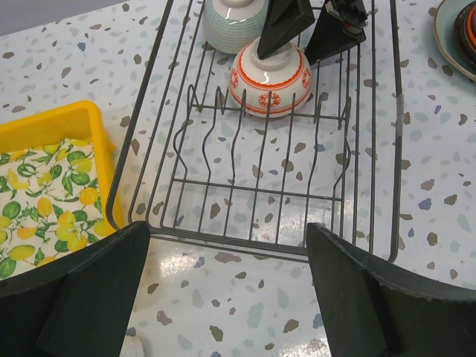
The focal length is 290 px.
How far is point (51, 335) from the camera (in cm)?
7.2
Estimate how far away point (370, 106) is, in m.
0.40
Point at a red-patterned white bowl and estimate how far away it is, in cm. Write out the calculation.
Location: (283, 74)
Edge pixels: (230, 73), (311, 84)
Apparent span = √((311 - 230)² + (84 - 73)²) = 82 px
Physical span ≈ 10.1 cm
Depth = focal length × physical span / apparent span = 290 × 10.1 / 82 = 35.7 cm
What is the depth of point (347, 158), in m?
0.38
